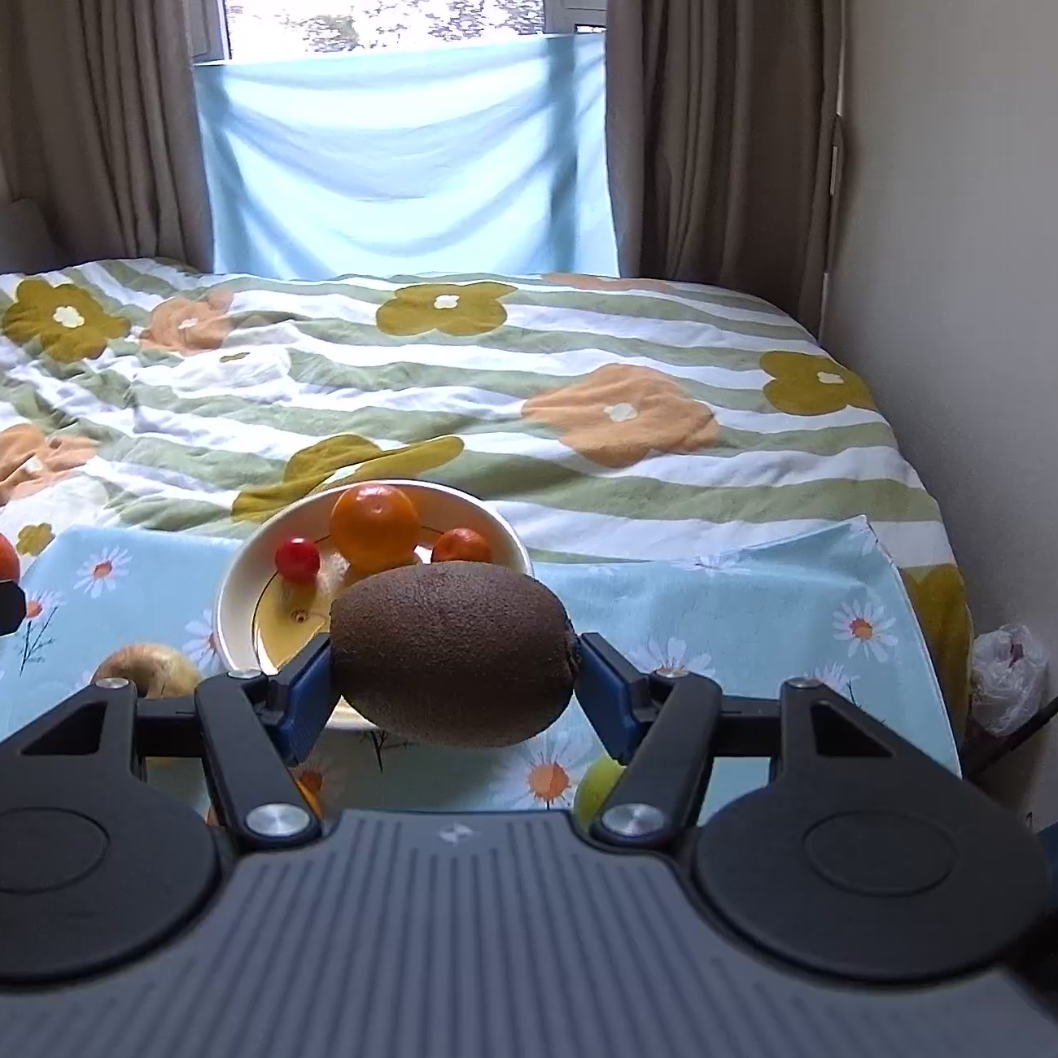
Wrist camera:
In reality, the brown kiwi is 5.2 cm wide.
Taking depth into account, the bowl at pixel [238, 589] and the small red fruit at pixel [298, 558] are 4.5 cm apart.
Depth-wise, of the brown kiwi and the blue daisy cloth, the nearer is the brown kiwi.
